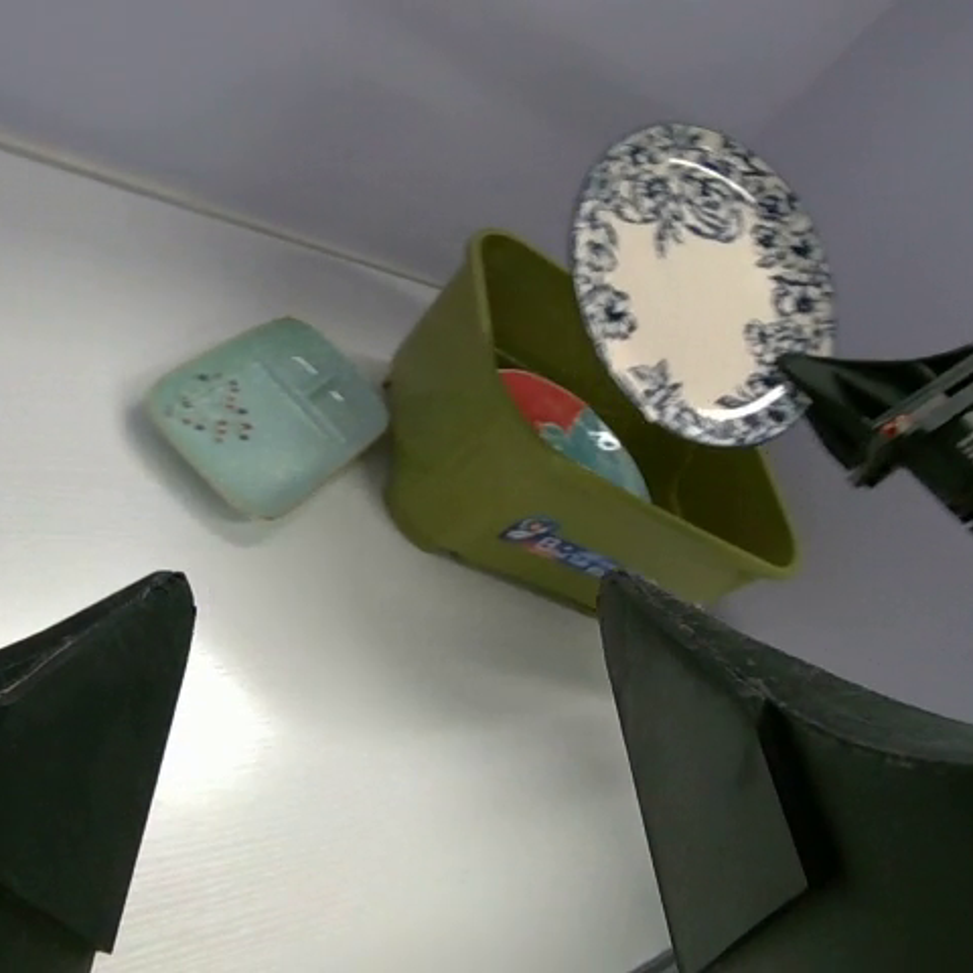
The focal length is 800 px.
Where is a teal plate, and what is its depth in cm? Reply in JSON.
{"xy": [266, 414], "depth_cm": 61.9}
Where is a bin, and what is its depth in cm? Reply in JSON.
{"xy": [483, 491], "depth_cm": 59.4}
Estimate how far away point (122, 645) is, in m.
0.12
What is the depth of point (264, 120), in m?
0.70
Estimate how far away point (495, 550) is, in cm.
64.8
